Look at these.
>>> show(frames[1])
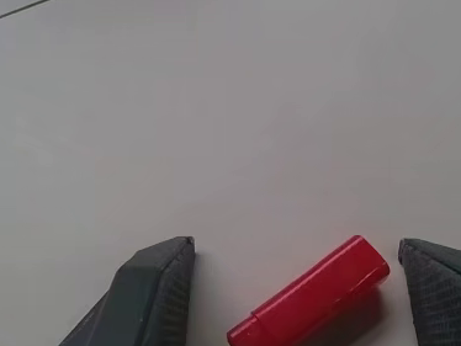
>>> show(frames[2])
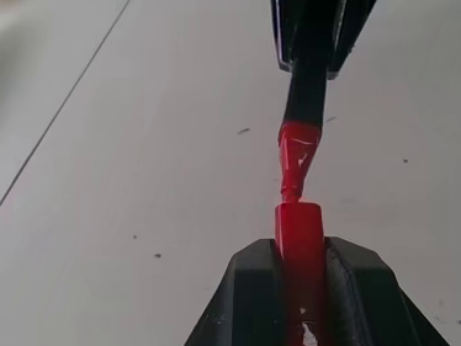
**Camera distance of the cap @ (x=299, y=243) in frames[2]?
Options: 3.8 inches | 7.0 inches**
3.8 inches

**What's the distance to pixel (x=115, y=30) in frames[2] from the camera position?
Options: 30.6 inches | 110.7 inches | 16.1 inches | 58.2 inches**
16.1 inches

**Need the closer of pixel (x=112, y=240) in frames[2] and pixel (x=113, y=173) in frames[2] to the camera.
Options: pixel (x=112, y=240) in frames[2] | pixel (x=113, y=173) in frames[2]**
pixel (x=112, y=240) in frames[2]

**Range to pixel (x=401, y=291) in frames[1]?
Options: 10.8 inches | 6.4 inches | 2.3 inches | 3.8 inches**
3.8 inches

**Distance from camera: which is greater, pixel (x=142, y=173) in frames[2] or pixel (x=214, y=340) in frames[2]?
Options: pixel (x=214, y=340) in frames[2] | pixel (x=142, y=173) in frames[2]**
pixel (x=142, y=173) in frames[2]

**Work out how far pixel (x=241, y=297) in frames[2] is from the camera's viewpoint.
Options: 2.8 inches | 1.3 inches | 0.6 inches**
2.8 inches

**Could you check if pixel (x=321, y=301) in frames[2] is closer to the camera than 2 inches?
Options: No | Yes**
No

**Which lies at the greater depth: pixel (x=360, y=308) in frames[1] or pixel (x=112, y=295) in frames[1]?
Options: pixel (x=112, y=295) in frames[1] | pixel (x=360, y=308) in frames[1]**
pixel (x=360, y=308) in frames[1]

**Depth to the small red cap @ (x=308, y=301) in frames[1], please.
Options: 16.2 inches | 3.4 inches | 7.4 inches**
3.4 inches

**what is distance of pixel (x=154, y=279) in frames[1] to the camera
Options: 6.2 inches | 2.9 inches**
2.9 inches

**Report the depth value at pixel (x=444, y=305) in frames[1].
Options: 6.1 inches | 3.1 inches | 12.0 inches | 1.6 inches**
3.1 inches

